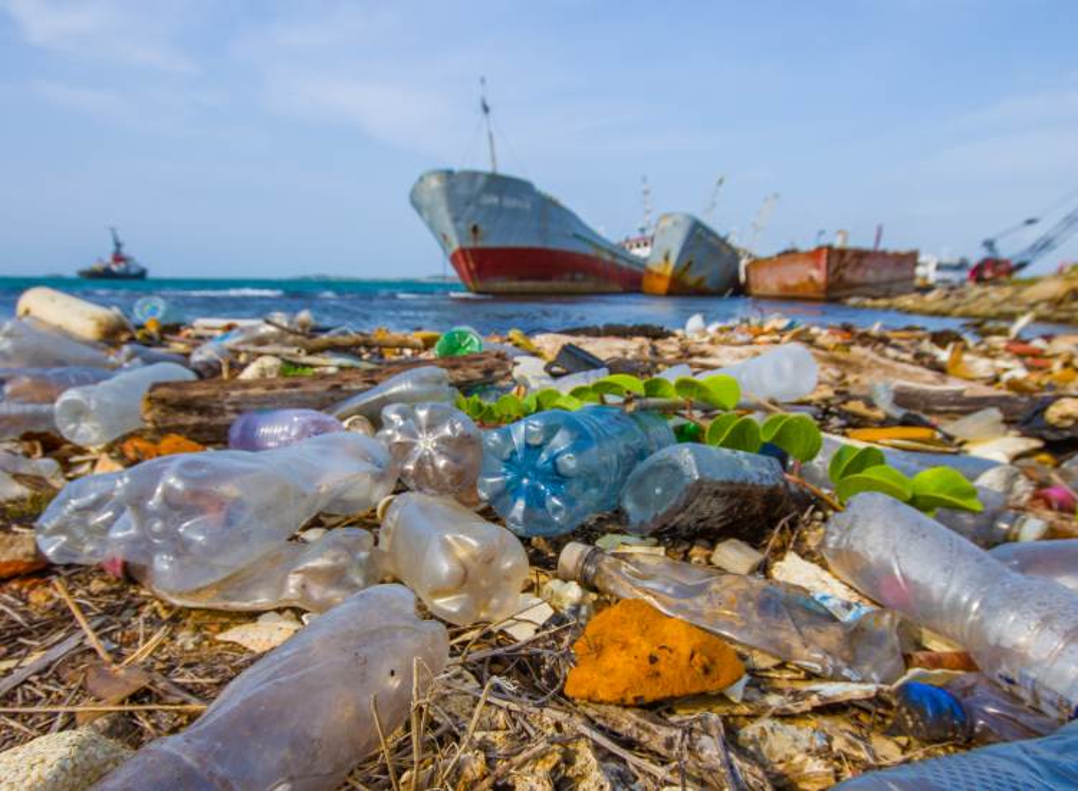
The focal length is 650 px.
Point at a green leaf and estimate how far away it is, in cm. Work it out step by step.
Location: (876, 483)
Opposite edges: (835, 486), (911, 483)
Span in pixels = √((911 - 835)² + (486 - 483)²) = 76 px
Physical span ≈ 6.5 cm
Distance from the camera = focal length · physical span / span in pixels = 650 · 6.5 / 76 = 55.6 cm
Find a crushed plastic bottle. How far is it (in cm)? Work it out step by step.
Location: (210, 506)
Opposite edges: (38, 544), (391, 469)
Span in pixels = √((391 - 38)² + (544 - 469)²) = 361 px
Physical span ≈ 27.0 cm
Distance from the camera = focal length · physical span / span in pixels = 650 · 27.0 / 361 = 48.6 cm
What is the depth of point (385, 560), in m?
0.476
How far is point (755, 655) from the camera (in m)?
0.417
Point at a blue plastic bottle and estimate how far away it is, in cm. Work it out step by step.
Location: (565, 465)
Opposite edges: (483, 496), (669, 426)
Span in pixels = √((669 - 483)² + (496 - 426)²) = 199 px
Physical span ≈ 17.6 cm
Distance from the camera = focal length · physical span / span in pixels = 650 · 17.6 / 199 = 57.5 cm
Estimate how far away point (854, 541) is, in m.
0.503
